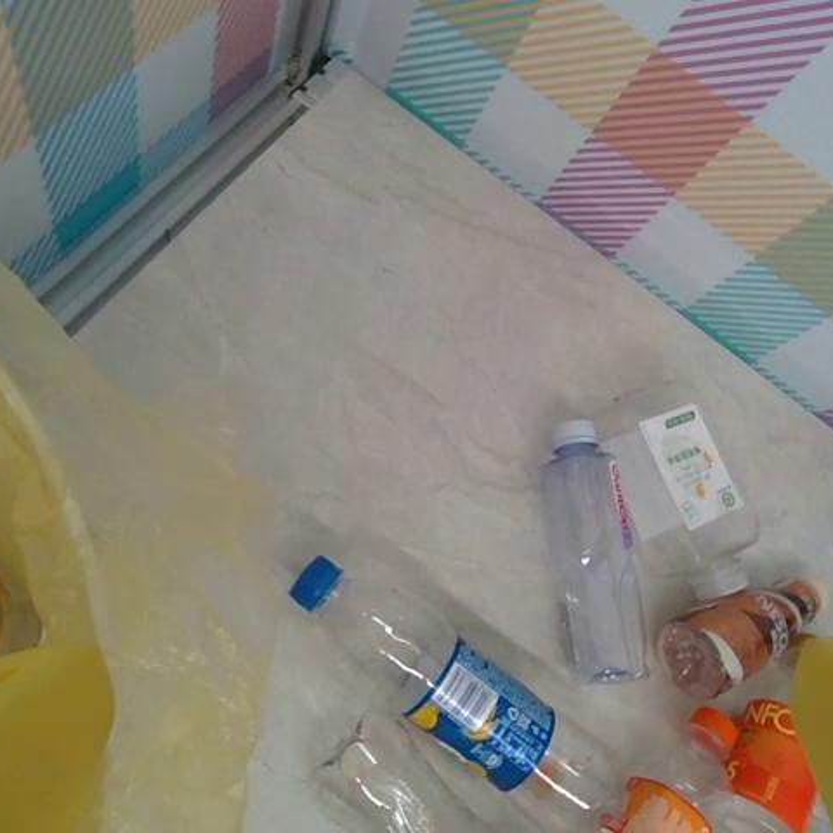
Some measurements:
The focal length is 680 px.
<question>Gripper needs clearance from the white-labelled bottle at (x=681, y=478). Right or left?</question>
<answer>Left</answer>
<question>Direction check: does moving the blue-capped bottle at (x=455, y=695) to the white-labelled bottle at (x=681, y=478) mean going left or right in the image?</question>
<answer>Right</answer>
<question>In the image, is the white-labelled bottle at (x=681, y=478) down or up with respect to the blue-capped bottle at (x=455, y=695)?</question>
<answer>Up</answer>
